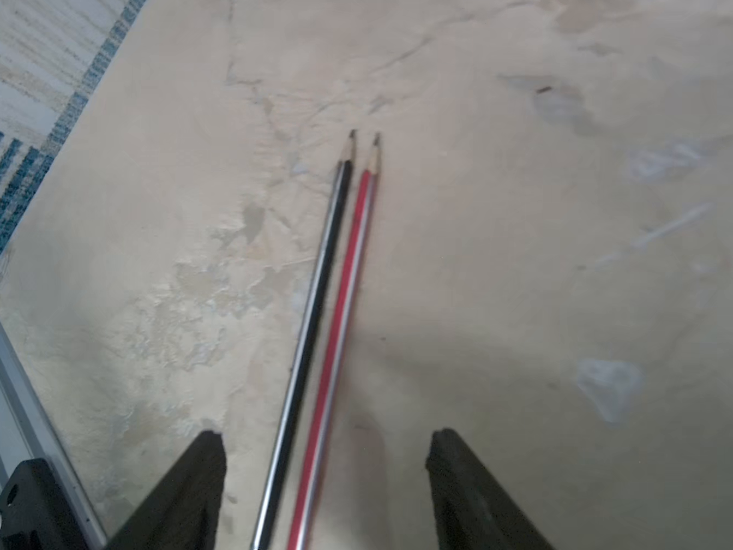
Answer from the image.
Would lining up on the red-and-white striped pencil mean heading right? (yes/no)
yes
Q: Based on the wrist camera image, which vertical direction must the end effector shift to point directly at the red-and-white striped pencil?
up
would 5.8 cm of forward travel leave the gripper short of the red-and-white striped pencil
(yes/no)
yes
